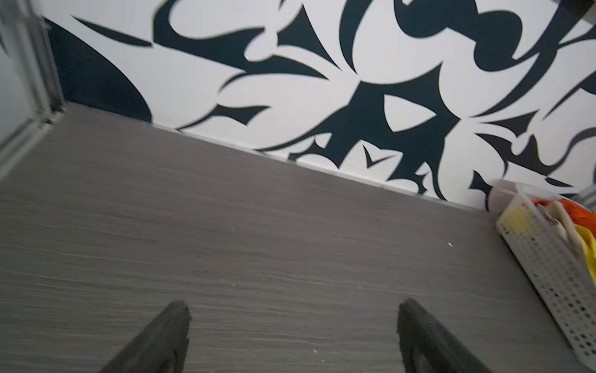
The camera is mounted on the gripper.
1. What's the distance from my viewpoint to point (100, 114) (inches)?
15.7
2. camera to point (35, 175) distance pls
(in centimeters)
30.7
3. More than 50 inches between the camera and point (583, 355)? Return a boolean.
False
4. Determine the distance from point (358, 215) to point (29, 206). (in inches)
18.5
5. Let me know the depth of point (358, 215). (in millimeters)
489
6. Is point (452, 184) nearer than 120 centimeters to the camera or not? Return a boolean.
True
